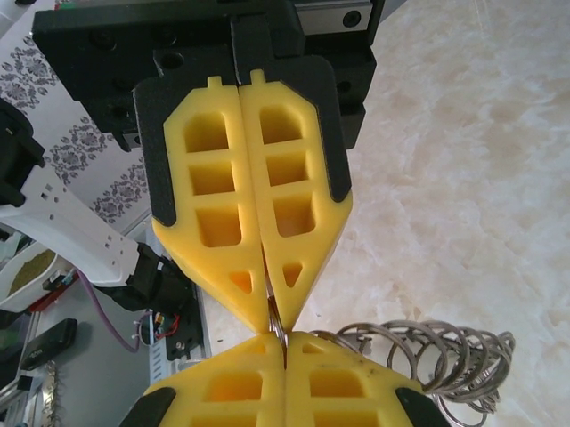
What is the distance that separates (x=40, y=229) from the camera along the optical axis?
1.183 feet

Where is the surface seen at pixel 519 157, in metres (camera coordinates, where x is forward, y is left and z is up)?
(0.383, -0.259, 0.066)

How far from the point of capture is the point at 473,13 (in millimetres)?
530

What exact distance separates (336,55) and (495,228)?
12.53 inches

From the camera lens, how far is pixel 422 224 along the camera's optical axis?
1.352 feet

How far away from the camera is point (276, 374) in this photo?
68 millimetres

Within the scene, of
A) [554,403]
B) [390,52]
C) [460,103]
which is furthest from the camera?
[390,52]

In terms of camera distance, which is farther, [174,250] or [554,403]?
[554,403]

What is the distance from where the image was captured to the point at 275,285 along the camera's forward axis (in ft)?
0.282

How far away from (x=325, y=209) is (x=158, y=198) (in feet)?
0.135

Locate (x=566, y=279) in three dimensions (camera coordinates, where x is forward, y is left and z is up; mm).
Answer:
(306, -249, -55)

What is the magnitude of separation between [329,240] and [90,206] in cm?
83.4

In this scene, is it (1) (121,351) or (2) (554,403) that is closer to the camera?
(2) (554,403)

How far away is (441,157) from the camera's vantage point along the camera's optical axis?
0.441 metres

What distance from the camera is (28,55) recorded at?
0.572 meters

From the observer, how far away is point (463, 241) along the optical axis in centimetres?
37.5

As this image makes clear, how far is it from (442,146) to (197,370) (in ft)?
1.489
